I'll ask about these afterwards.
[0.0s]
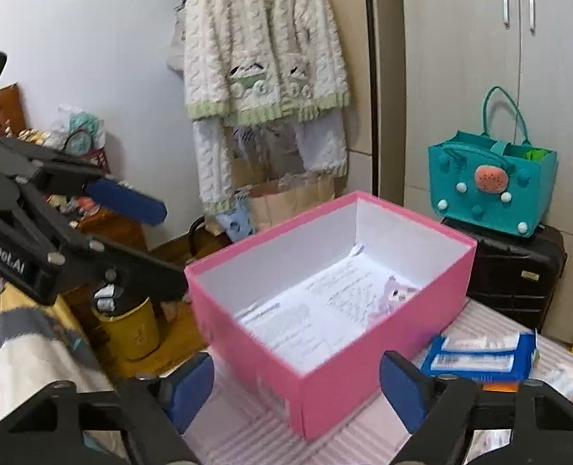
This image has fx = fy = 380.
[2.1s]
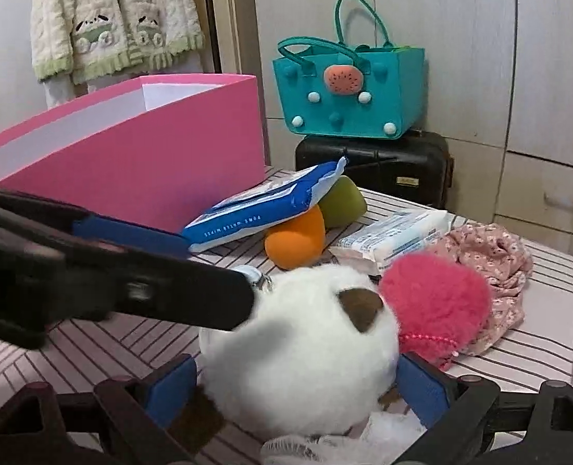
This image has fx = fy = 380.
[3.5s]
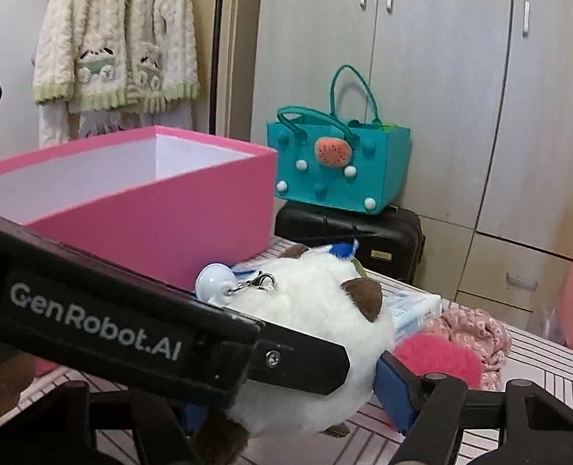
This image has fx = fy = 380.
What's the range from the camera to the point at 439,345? 0.22 m
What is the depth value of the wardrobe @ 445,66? 0.88 m
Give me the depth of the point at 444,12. 0.83 m
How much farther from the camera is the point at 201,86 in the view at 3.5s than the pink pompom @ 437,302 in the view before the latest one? 1.15 m
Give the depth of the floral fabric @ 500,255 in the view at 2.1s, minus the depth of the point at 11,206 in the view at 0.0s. 0.08 m
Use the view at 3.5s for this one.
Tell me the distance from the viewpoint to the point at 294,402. 0.13 m
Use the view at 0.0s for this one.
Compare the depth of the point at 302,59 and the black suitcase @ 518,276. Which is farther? The point at 302,59
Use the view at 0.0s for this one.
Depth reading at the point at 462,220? 0.97 m
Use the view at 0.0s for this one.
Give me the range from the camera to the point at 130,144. 1.60 m
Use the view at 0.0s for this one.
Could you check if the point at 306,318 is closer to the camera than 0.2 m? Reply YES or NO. NO
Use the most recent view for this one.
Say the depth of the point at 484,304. 1.03 m
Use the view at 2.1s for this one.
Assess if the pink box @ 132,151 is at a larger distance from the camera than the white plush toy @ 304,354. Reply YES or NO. YES
